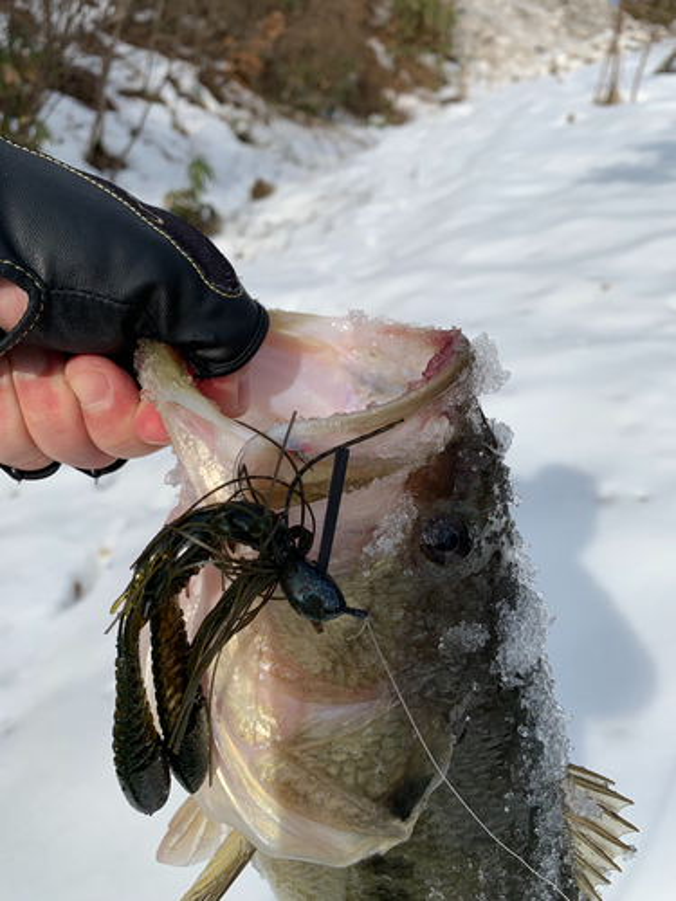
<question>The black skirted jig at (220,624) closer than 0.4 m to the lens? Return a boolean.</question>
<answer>True</answer>
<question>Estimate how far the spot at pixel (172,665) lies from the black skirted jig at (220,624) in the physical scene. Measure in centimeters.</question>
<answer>About 2.2 cm.</answer>
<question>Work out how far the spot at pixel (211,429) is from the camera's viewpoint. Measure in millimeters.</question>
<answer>About 264 mm.</answer>
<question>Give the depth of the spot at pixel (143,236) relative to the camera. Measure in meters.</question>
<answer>About 0.295 m.</answer>
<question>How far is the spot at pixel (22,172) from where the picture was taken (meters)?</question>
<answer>About 0.290 m.</answer>
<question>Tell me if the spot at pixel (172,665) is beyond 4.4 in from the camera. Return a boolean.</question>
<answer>True</answer>
